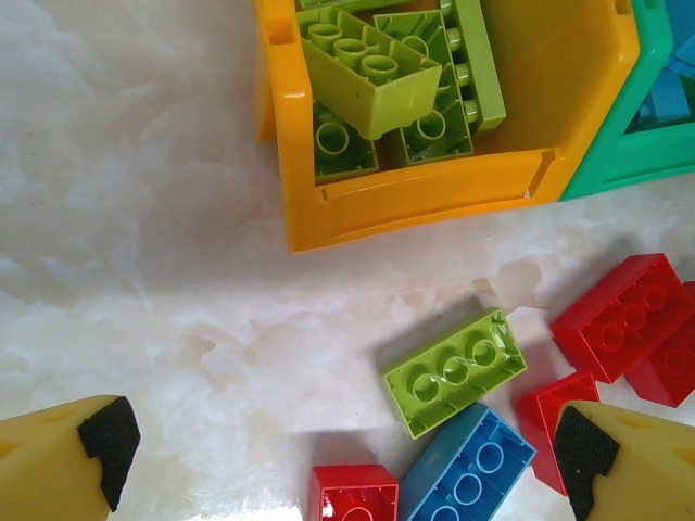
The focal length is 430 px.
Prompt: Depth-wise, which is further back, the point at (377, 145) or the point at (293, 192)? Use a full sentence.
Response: Depth comparison of the point at (377, 145) and the point at (293, 192): the farther is the point at (377, 145).

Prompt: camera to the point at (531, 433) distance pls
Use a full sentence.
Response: From the viewpoint of this photo, the point at (531, 433) is 7.8 inches away.

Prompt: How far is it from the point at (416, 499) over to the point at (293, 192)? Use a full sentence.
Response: In the real scene, the point at (416, 499) and the point at (293, 192) are separated by 5.3 inches, point to point.

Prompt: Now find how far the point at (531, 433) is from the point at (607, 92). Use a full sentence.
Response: The actual distance between the point at (607, 92) and the point at (531, 433) is close to 5.8 inches.

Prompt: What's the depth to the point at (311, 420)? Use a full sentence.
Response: The camera's distance to the point at (311, 420) comes out to 7.3 inches.

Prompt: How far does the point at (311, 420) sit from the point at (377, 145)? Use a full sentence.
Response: Going straight from the point at (377, 145) to the point at (311, 420) covers 4.8 inches.

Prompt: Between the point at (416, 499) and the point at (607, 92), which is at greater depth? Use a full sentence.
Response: Of the two, the point at (416, 499) and the point at (607, 92), the farther is the point at (416, 499).

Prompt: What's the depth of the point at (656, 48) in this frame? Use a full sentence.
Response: Looking through the camera, the point at (656, 48) is about 5.5 inches away.

